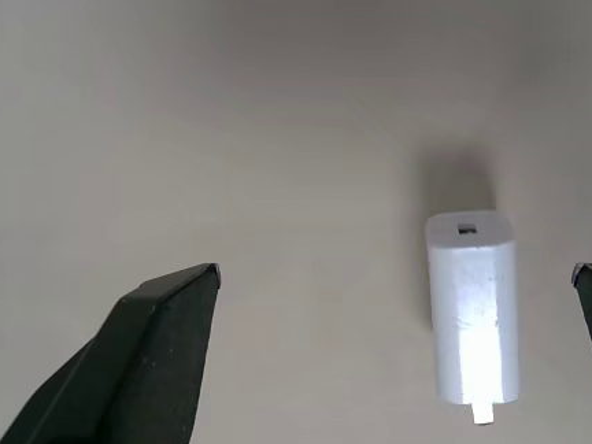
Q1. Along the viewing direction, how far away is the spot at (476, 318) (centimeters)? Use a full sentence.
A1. The spot at (476, 318) has a depth from the camera of 13.7 cm.

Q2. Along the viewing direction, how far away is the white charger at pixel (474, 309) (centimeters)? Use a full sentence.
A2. The white charger at pixel (474, 309) has a depth from the camera of 13.7 cm.

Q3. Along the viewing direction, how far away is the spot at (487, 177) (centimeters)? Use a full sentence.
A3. The spot at (487, 177) has a depth from the camera of 15.1 cm.

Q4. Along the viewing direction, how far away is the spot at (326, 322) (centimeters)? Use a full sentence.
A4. The spot at (326, 322) has a depth from the camera of 17.0 cm.

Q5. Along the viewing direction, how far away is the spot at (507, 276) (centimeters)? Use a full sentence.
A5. The spot at (507, 276) has a depth from the camera of 13.5 cm.

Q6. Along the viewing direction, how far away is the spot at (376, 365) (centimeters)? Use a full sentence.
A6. The spot at (376, 365) has a depth from the camera of 16.8 cm.

